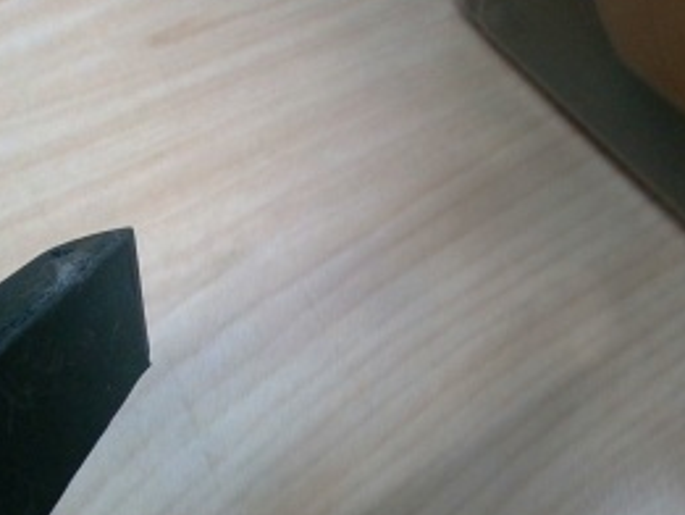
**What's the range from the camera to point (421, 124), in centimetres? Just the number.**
17.1

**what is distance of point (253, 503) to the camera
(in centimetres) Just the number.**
12.8

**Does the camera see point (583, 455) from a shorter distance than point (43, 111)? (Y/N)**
Y

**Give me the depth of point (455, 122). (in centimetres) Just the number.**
17.0

